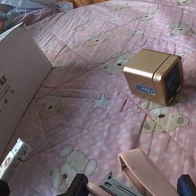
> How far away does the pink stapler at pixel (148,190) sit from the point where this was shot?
Somewhere near 3.7 in.
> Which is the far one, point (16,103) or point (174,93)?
Point (16,103), by depth.
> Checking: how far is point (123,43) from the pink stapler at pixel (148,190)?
The distance is about 11.4 in.
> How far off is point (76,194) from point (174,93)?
Straight line: 6.5 in.
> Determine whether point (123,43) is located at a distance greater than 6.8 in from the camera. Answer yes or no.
Yes.
